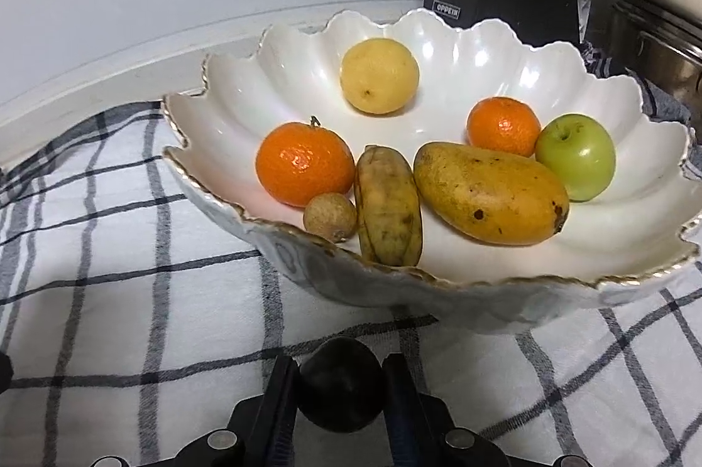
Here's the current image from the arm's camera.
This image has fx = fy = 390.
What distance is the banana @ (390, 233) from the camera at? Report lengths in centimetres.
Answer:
Maybe 15.1 centimetres.
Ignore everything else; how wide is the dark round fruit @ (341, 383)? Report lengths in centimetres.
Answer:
About 2.8 centimetres, judging by the image.
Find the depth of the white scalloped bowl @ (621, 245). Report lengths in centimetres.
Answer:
14.7 centimetres, roughly.
